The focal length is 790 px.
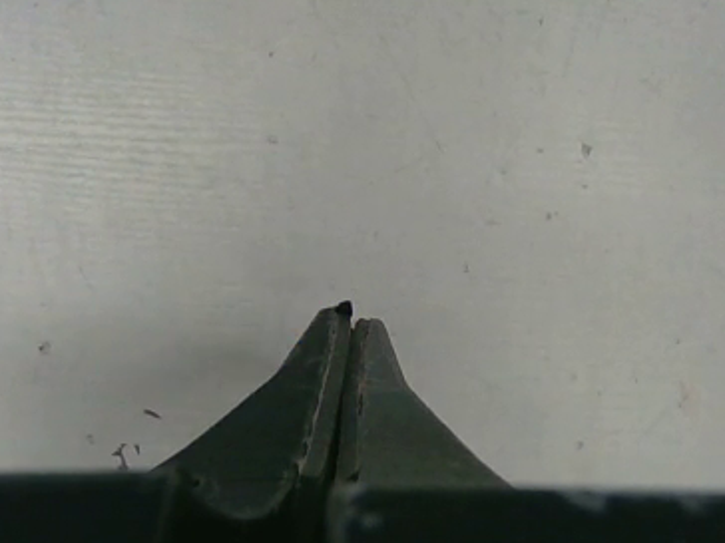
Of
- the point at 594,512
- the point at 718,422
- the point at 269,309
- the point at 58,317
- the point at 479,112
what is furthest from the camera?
the point at 718,422

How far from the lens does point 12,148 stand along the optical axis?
0.24 m

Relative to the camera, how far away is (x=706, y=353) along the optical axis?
12.52 inches

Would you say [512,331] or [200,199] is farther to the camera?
[512,331]

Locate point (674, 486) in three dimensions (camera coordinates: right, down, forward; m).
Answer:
(0.125, 0.086, 0.314)

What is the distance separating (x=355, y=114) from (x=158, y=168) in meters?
0.07

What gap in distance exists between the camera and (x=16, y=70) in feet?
0.77

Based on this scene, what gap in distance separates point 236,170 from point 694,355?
7.77 inches

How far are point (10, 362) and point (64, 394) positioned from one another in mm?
18

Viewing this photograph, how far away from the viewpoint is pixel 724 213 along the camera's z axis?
0.32 meters

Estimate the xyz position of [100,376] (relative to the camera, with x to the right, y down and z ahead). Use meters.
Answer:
(-0.081, 0.033, 0.245)

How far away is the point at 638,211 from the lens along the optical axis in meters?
0.31

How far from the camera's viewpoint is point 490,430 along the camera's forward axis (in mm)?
288

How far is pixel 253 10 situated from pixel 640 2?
0.511 ft

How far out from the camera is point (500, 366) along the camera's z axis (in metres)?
0.29

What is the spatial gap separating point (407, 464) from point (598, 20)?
26.3 cm

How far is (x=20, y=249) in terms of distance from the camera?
0.778 ft

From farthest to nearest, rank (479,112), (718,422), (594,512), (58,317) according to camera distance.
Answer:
(718,422) → (479,112) → (58,317) → (594,512)

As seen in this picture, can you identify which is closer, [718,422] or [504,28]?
[504,28]

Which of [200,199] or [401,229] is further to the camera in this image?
[401,229]

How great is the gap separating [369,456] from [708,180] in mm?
279

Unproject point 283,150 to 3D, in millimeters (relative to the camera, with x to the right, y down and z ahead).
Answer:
(-26, -41, 262)

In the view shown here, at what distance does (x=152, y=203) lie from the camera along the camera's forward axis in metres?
0.25
